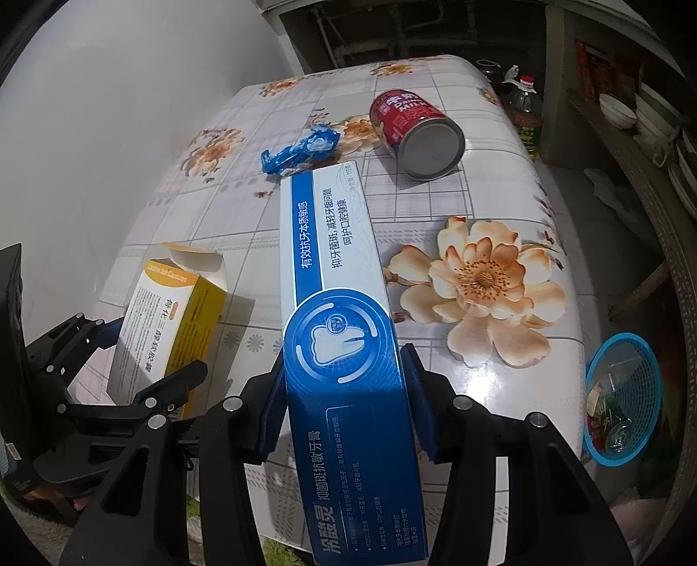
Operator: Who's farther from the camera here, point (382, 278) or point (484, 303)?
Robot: point (484, 303)
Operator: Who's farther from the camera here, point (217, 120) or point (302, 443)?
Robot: point (217, 120)
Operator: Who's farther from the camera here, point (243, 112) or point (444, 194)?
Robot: point (243, 112)
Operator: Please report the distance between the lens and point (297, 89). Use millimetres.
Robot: 453mm
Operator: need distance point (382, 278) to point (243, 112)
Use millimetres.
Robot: 556mm
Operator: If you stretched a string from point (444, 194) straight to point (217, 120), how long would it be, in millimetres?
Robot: 528mm
